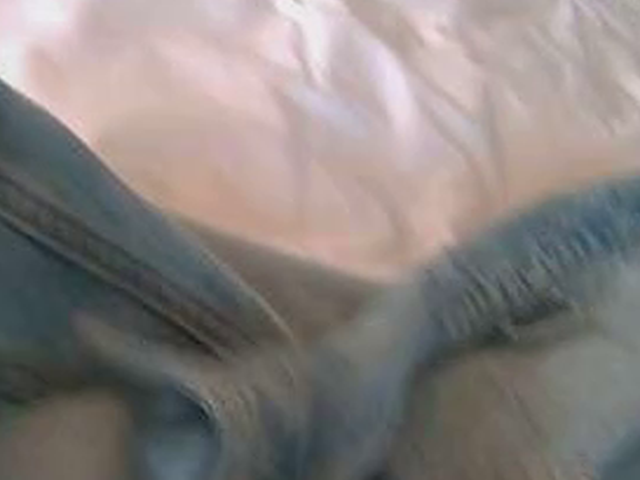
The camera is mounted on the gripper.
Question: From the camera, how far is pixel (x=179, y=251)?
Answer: Its depth is about 266 millimetres.

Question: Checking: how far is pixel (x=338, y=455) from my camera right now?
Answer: Maybe 283 millimetres.

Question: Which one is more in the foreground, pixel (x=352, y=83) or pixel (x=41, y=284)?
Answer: The nearer one is pixel (x=41, y=284).

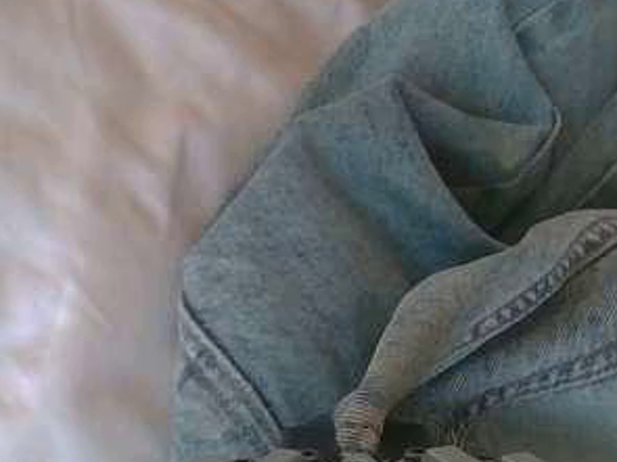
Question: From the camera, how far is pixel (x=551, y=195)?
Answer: Its depth is about 354 millimetres.

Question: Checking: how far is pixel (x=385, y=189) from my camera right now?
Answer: Maybe 290 millimetres.

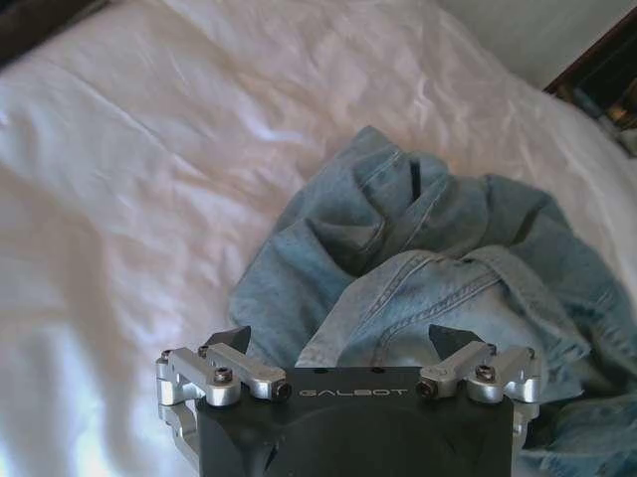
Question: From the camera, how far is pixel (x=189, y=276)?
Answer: Its depth is about 328 millimetres.

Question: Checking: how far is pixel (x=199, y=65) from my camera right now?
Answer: Maybe 453 millimetres.

